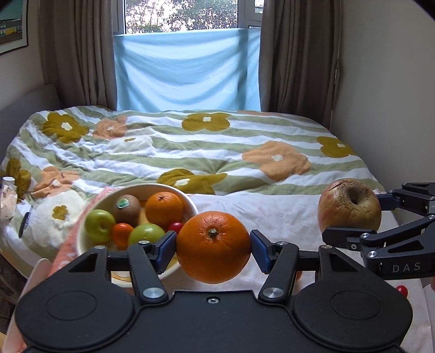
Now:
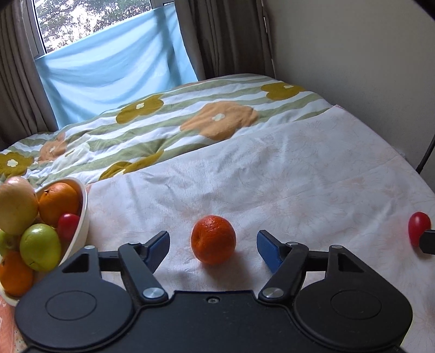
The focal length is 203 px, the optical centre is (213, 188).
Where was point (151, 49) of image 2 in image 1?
[227, 66]
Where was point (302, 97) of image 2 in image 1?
[350, 160]
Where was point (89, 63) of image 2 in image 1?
[165, 58]
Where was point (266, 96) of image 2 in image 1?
[320, 149]
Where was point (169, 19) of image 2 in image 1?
[251, 43]
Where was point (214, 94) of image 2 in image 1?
[275, 131]
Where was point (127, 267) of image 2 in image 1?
on the gripper
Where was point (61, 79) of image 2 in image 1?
[134, 63]
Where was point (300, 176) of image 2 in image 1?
hidden
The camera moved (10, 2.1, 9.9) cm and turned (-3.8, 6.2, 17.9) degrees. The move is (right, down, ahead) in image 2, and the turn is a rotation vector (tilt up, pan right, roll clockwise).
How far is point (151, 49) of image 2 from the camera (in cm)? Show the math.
Same point in image 1: (227, 66)
Lens distortion: too large to triangulate
Depth ≈ 112.8 cm
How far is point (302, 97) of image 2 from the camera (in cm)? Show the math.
Same point in image 1: (350, 160)
Lens distortion: too large to triangulate
Depth ≈ 71.2 cm
